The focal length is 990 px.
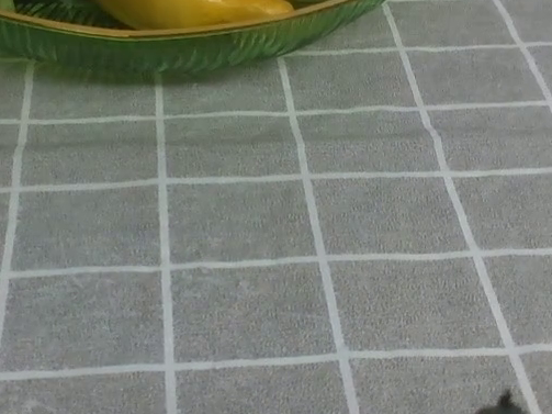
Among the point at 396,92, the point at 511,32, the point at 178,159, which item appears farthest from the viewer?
the point at 511,32

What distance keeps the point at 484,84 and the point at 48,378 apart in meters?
0.201

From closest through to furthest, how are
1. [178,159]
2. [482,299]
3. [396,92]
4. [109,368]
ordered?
1. [109,368]
2. [482,299]
3. [178,159]
4. [396,92]

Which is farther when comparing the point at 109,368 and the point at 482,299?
the point at 482,299

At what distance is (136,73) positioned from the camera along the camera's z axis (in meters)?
0.372

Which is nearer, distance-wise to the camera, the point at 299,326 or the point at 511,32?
the point at 299,326

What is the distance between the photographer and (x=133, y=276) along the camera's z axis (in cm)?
29.2

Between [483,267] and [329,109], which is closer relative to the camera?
[483,267]

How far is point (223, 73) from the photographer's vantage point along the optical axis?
374mm

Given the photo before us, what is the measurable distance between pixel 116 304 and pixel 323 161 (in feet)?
0.304

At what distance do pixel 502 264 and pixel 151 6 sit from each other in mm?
157

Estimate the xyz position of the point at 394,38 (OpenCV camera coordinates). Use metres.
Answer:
(0.047, -0.066, 0.398)

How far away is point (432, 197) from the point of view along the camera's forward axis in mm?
325

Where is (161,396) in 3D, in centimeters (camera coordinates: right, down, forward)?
(-3.0, 5.0, 25.9)

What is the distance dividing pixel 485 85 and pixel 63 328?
188 millimetres

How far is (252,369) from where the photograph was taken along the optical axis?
268 mm

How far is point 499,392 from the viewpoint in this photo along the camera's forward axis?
266 millimetres

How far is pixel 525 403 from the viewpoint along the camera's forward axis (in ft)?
0.864

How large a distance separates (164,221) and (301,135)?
2.52 inches

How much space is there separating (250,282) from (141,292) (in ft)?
0.106

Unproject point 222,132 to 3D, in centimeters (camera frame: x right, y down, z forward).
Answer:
(-1.9, -2.6, 34.7)

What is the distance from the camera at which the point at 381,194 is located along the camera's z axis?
0.325 m

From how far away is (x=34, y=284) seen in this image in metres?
0.288
